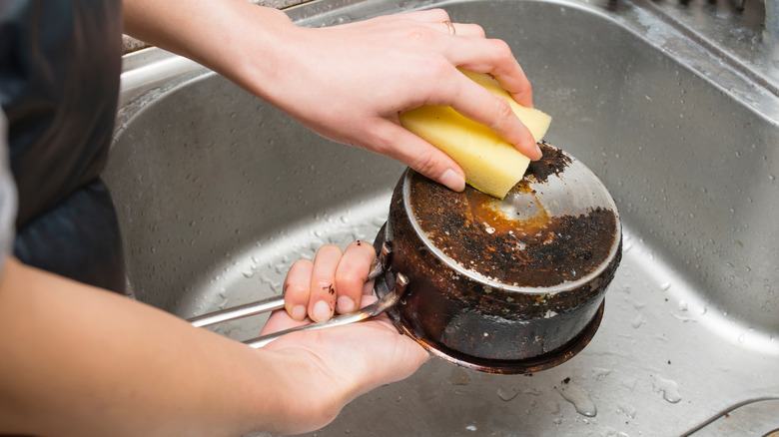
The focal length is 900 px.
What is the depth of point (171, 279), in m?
0.699
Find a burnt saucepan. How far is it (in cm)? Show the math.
Pixel: (504, 266)
Opposite edges: (379, 292), (620, 240)
Size in the image = sqrt((620 - 379)**2 + (292 - 240)**2) = 247 px
Real size ~ 14.1 cm
Distance = focal length * real size / size in the image = 900 * 14.1 / 247 = 51.4 cm
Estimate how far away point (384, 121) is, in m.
0.524
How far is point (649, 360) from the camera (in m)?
0.709
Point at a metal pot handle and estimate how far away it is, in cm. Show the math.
Pixel: (311, 326)
Opposite edges: (193, 324), (406, 284)
Size in the image = sqrt((406 - 193)**2 + (324 - 284)**2) = 217 px
Real size ~ 13.0 cm
Distance = focal length * real size / size in the image = 900 * 13.0 / 217 = 53.9 cm
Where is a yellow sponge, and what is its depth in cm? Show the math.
Pixel: (478, 139)
Opposite edges: (402, 113), (528, 159)
Size in the image = sqrt((528 - 402)**2 + (159 - 113)**2) = 134 px
Real size ~ 7.9 cm
Distance = focal length * real size / size in the image = 900 * 7.9 / 134 = 53.1 cm
